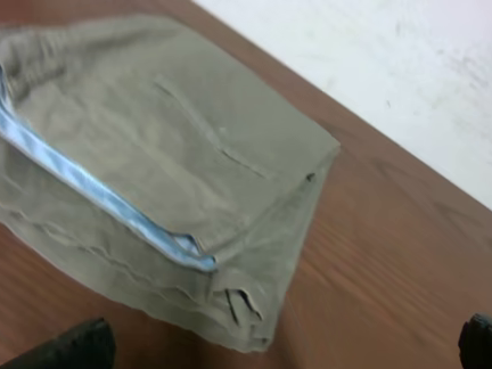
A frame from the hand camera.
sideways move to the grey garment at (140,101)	Left: 117 millimetres.
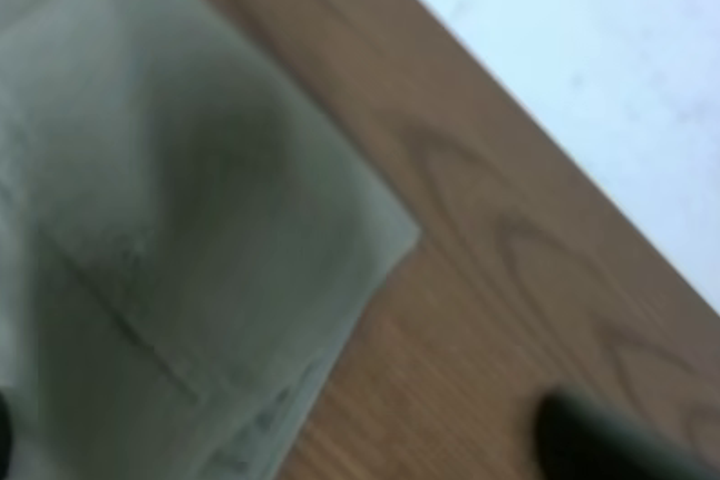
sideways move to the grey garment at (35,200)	Left: 93 millimetres.
